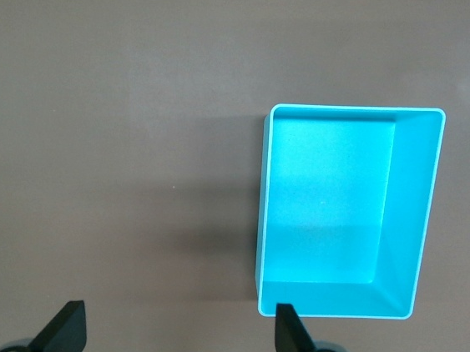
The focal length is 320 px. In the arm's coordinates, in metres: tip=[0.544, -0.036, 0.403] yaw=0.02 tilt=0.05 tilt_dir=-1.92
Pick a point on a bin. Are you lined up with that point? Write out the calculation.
Bin: at (265, 208)
Where the gripper would land: (200, 189)
Offset right in the picture ~ 0.097 m
Offset up in the picture ~ -0.015 m
Picture right, in the arm's axes = (cos(yaw), sin(yaw)) = (cos(0.02), sin(0.02)) = (1.000, 0.020)
Picture up, in the arm's axes = (-sin(yaw), cos(yaw)) = (-0.020, 1.000)
Move = offset right * picture right + offset up * picture up = 0.097 * (1.000, 0.020) + (-0.015) * (-0.020, 1.000) = (0.097, -0.013) m
Goal = tip + move = (0.544, -0.036) + (0.097, -0.013) = (0.641, -0.049) m
Distance to move = sqrt(0.097**2 + (-0.013)**2) = 0.098 m
Lined up (within 0.02 m)? 0.098 >= 0.02, so no
